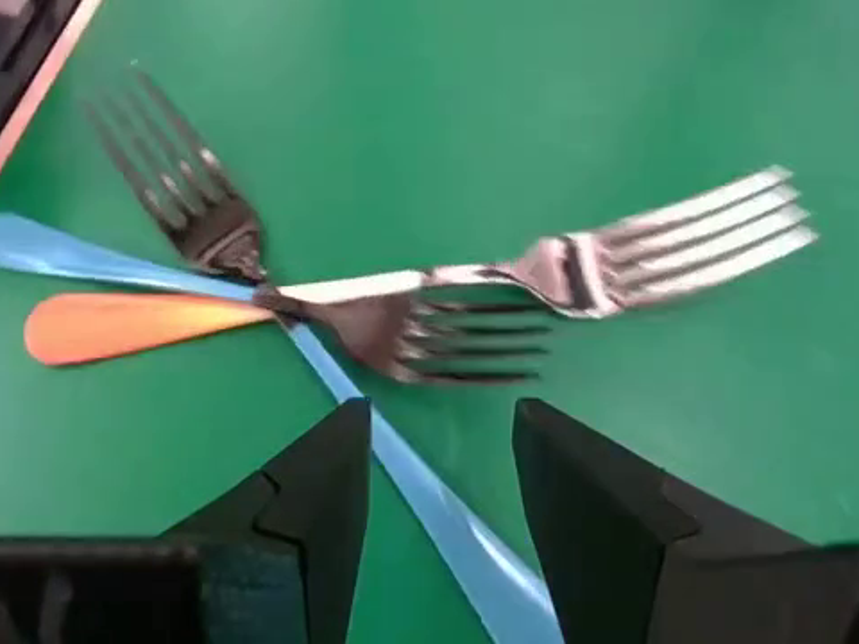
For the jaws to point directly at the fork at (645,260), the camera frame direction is up.
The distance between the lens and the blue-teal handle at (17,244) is 19 cm.
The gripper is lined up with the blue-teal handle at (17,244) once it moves 13 cm to the left and 1 cm up.
